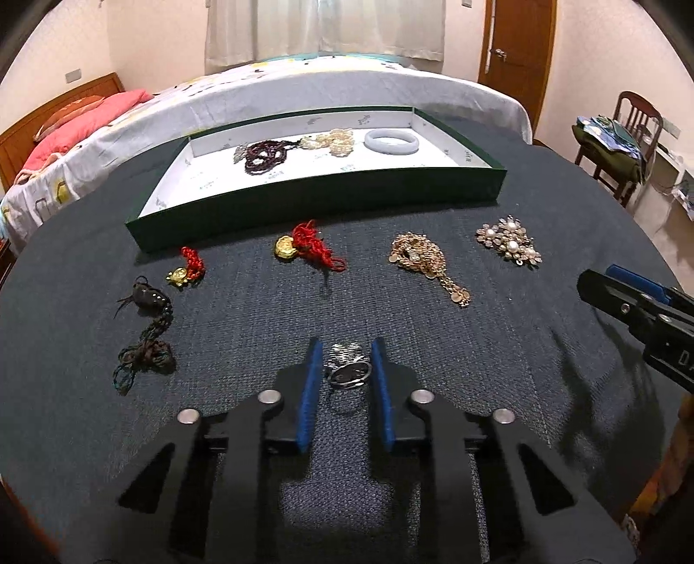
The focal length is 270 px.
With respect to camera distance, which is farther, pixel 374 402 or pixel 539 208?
pixel 539 208

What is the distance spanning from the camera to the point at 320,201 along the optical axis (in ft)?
0.613

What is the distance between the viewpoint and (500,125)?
0.518 metres

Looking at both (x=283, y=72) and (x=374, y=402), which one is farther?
(x=283, y=72)

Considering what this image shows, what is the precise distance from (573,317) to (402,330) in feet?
0.422

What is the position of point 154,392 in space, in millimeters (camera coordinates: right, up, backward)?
(-104, -61, -107)

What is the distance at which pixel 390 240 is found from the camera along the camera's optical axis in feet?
0.599

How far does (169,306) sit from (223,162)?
0.213 metres

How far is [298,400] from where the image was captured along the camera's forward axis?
0.255ft

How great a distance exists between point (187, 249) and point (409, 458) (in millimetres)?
175

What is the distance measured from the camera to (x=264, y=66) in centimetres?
99.3

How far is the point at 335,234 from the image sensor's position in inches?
7.32

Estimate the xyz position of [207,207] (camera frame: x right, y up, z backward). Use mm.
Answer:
(-97, 50, -163)

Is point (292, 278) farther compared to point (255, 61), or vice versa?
point (255, 61)

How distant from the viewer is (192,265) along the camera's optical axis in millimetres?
154

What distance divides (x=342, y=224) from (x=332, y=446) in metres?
0.147

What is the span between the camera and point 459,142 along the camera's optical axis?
0.837ft

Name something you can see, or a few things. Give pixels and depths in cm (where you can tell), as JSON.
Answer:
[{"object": "green tray", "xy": [330, 197], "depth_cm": 18.5}, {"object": "silver ring", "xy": [349, 369]}]
